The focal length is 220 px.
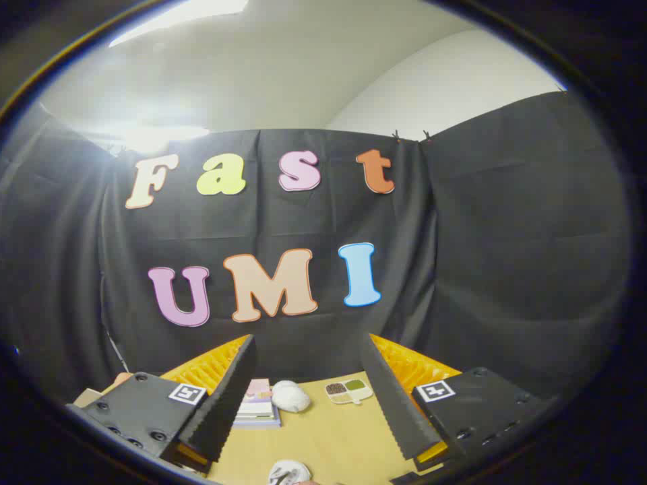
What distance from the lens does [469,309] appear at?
0.822 metres

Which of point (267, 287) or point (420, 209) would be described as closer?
point (267, 287)

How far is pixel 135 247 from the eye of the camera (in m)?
0.785

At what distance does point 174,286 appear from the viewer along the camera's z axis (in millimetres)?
813

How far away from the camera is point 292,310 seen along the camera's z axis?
35.54 inches

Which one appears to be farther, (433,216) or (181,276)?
(433,216)

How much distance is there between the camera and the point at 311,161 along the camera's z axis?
103.4 cm

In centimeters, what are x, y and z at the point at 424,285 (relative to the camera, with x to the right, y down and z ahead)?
(52.2, 25.0, 103.1)

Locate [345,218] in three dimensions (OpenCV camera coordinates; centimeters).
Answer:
(10.2, -12.8, 102.2)

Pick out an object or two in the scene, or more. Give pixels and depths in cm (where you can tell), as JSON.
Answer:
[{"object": "small sectioned dish", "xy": [349, 391], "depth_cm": 64.9}, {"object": "table", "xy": [336, 438]}, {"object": "shoe", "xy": [289, 473]}]

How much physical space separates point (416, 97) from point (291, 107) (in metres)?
1.528

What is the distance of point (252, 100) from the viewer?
182.5 cm

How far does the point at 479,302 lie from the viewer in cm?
78.0

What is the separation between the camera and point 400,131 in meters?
1.365

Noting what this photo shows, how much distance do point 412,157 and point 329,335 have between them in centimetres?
119.8

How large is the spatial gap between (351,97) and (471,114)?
169.7 cm

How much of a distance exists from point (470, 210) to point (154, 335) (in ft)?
5.434
